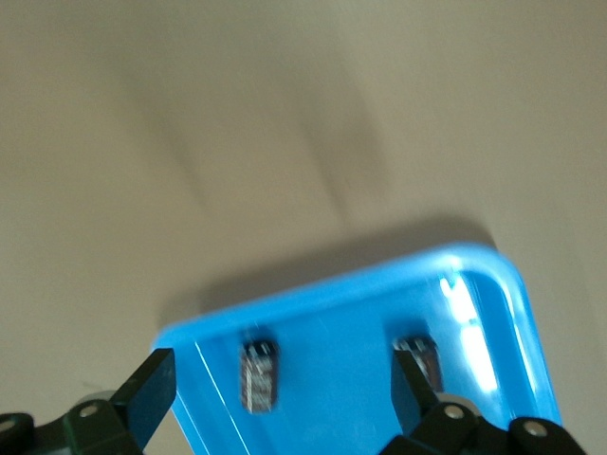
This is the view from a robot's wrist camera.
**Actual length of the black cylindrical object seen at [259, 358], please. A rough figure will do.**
5 cm

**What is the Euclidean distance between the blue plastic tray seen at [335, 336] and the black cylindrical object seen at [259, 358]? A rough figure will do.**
6 cm

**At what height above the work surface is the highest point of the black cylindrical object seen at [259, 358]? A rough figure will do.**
3 cm

